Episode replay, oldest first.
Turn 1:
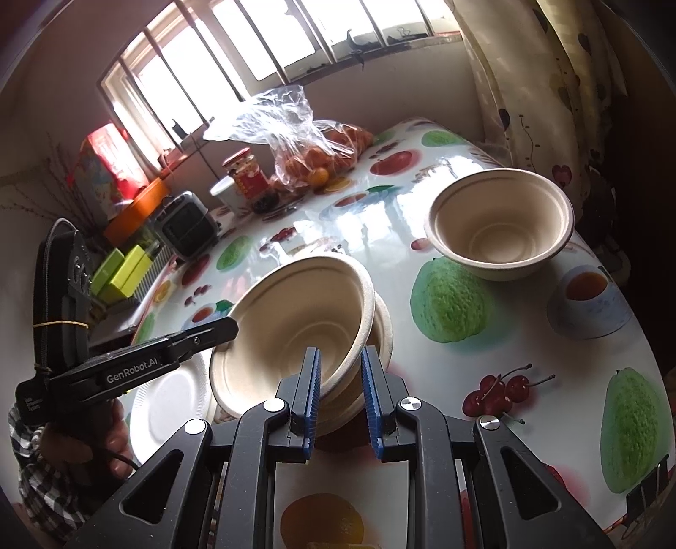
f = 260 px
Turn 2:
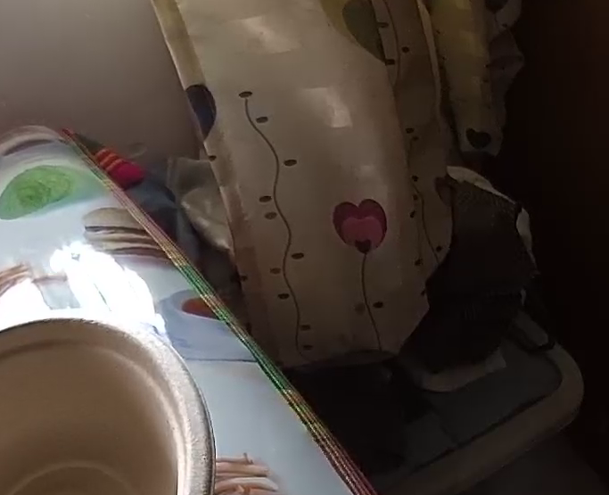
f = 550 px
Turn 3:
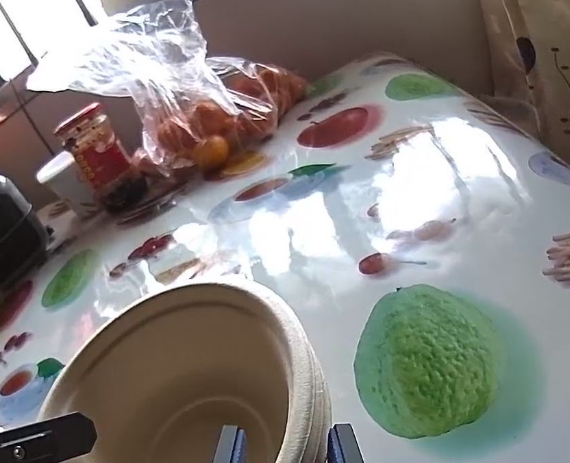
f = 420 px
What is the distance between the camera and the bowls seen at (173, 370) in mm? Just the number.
181
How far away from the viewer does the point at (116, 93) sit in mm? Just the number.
504
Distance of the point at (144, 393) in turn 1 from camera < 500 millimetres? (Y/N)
Y
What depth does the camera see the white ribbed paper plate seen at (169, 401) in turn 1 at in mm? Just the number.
254
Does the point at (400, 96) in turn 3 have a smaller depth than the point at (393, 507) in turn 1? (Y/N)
N
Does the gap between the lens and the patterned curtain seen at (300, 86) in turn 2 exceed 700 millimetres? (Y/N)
N
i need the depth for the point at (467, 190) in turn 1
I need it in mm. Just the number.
218
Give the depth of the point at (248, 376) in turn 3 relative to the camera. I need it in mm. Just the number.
170
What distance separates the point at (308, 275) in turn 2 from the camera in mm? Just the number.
440
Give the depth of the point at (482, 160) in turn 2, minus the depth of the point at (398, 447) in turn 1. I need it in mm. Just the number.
732
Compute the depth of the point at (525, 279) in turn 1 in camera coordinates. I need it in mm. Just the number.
177
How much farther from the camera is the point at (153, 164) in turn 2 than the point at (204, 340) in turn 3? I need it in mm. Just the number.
502
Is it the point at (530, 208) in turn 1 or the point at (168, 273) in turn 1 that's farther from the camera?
point at (168, 273) in turn 1
